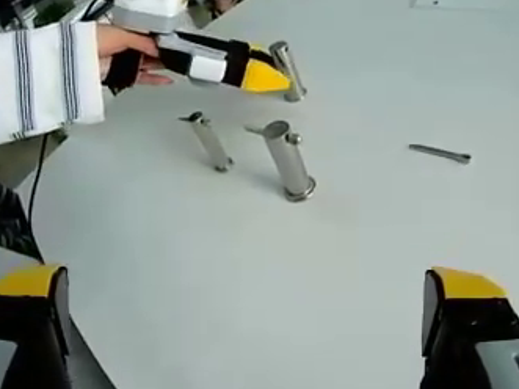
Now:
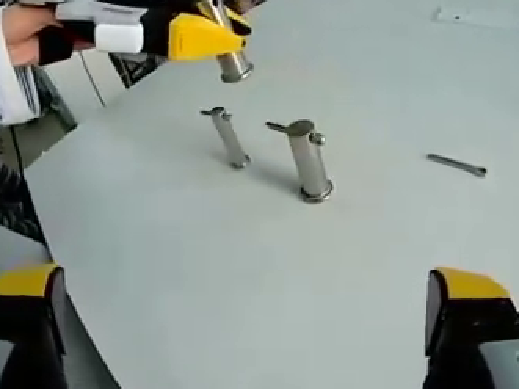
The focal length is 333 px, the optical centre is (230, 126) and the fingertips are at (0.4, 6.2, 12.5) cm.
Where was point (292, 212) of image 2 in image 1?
[277, 212]
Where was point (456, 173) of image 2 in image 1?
[440, 161]
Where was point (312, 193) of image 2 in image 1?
[295, 192]
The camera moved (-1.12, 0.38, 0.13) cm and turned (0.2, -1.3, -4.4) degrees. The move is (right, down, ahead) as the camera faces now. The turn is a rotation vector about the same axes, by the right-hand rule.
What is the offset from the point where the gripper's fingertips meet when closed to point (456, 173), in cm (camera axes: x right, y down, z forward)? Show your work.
In image 1: (440, 161)
Lens distortion: too large to triangulate
Depth by eye ≈ 21.0 cm
Right of the camera ≈ 17.2 cm
Down from the camera ≈ 3.6 cm
Offset = (right, down, depth) - fingertips = (17.2, 3.6, 21.0) - (0.4, 6.2, 12.5) = (16.8, -2.6, 8.5) cm
Is that point where the fingertips would close? no
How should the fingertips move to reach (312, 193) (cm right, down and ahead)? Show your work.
In image 1: (295, 192)
Lens distortion: too large to triangulate
Depth by eye ≈ 24.2 cm
Right of the camera ≈ 6.2 cm
Down from the camera ≈ 5.0 cm
Offset = (right, down, depth) - fingertips = (6.2, 5.0, 24.2) - (0.4, 6.2, 12.5) = (5.8, -1.2, 11.7) cm
Is that point where the fingertips would close? no
